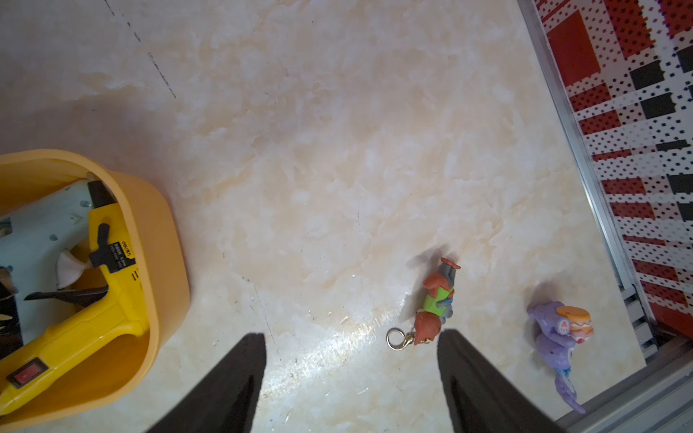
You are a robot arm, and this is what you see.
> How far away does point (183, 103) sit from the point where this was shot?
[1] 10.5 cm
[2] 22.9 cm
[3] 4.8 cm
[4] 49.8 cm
[2] 22.9 cm
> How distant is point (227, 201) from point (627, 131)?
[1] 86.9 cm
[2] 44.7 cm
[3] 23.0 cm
[2] 44.7 cm
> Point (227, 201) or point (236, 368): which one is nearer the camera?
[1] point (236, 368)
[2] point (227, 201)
[1] point (236, 368)
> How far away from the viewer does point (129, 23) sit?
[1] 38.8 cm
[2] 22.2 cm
[2] 22.2 cm
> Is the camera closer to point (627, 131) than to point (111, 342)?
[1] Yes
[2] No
[2] No
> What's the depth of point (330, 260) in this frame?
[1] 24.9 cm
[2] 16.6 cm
[1] 24.9 cm
